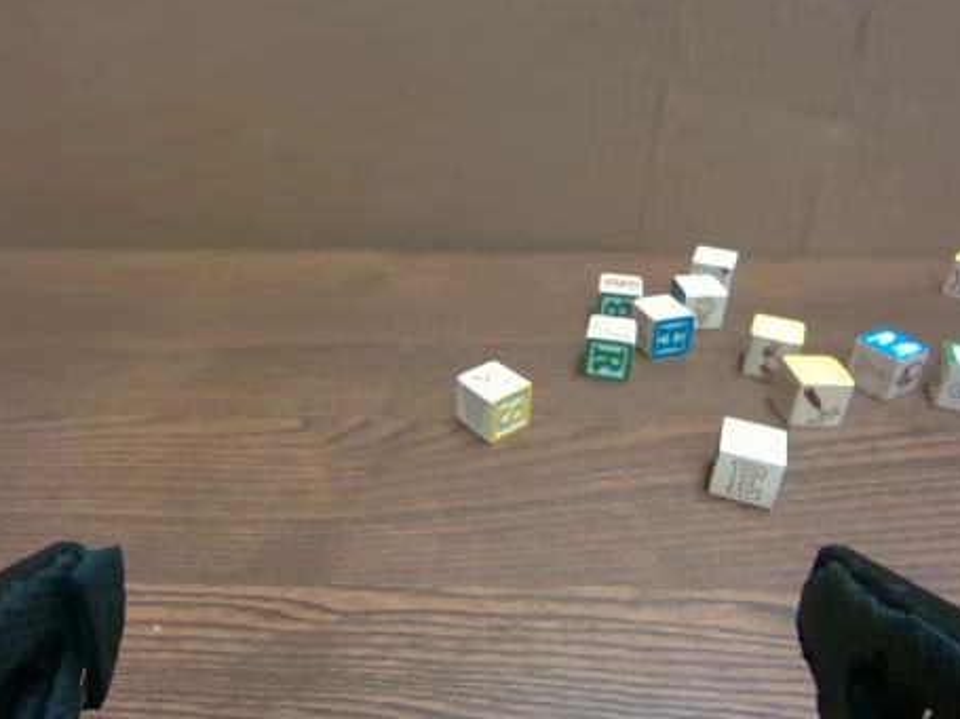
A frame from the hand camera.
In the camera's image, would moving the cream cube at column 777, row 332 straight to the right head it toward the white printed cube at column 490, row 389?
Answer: no
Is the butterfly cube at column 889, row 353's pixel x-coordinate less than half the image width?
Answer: no
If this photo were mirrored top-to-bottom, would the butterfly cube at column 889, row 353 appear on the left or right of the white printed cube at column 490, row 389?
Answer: right
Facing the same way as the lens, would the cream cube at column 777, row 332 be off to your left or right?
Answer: right
